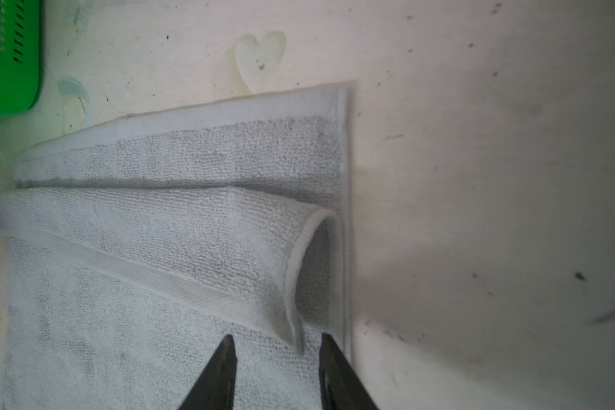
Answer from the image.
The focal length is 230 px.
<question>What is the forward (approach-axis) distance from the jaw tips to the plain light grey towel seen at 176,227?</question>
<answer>~0.063 m.</answer>
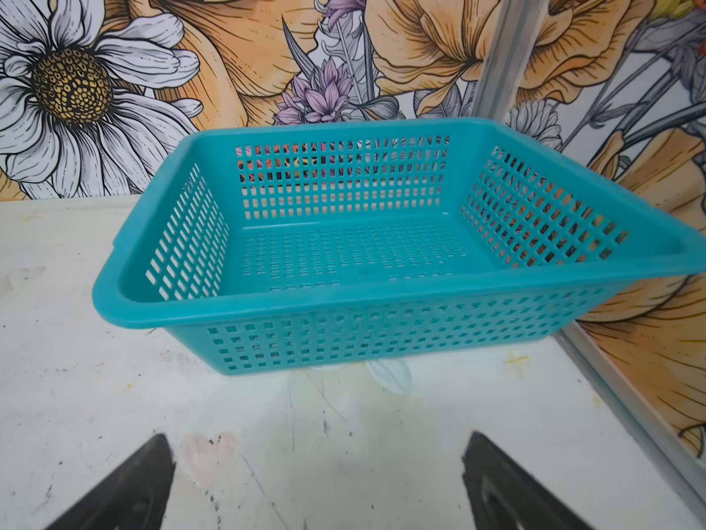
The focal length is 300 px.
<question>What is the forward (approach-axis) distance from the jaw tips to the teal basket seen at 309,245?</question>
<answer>~0.266 m.</answer>
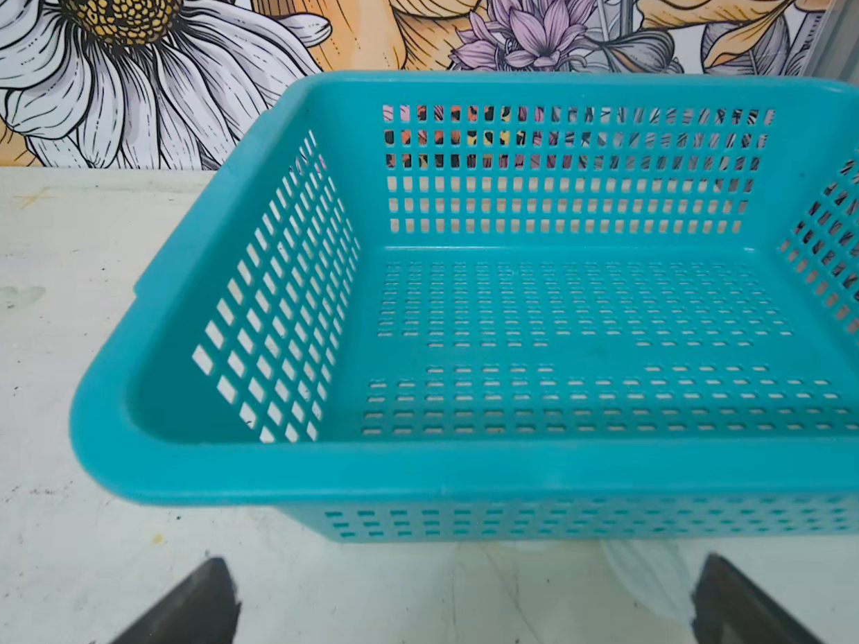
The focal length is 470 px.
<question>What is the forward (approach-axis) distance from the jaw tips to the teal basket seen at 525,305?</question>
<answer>~0.205 m.</answer>
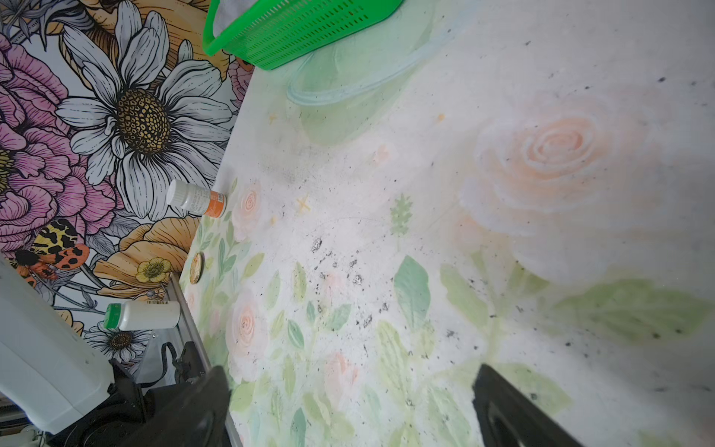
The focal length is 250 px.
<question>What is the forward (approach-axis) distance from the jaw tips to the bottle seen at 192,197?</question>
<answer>~0.343 m.</answer>
